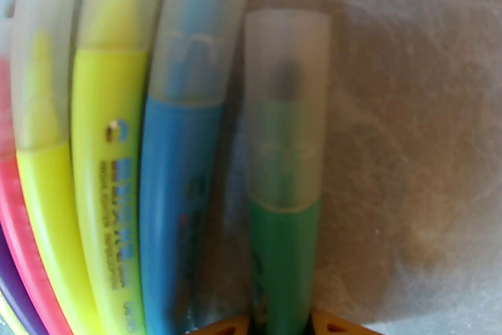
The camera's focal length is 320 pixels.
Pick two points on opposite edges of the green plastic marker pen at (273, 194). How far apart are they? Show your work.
Actual span ~ 1.4 cm
Endpoints: (248, 194), (320, 195)
Apparent span = sqrt((320 - 248)**2 + (195 - 194)**2) = 72 px
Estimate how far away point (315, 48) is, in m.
0.052
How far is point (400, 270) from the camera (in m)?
0.081
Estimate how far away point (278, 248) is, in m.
0.063
